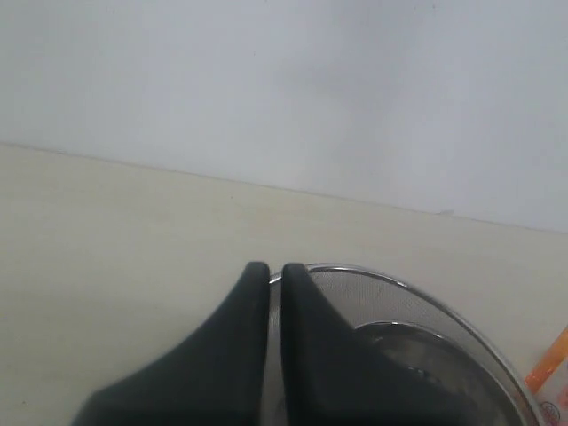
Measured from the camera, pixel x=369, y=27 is 49.4 centimetres away.
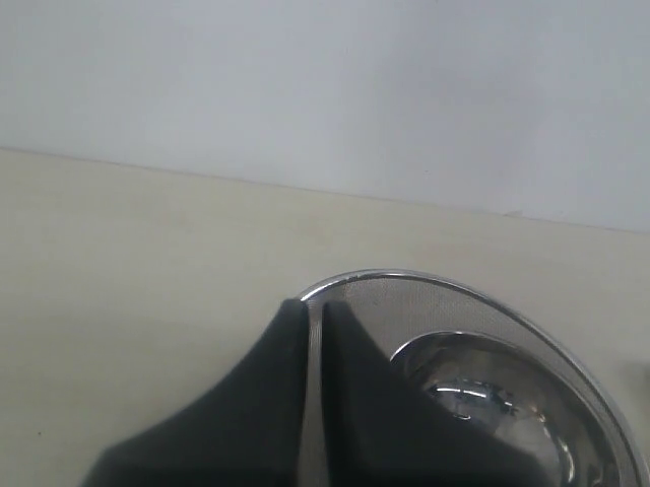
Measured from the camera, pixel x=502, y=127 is 57.2 centimetres away.
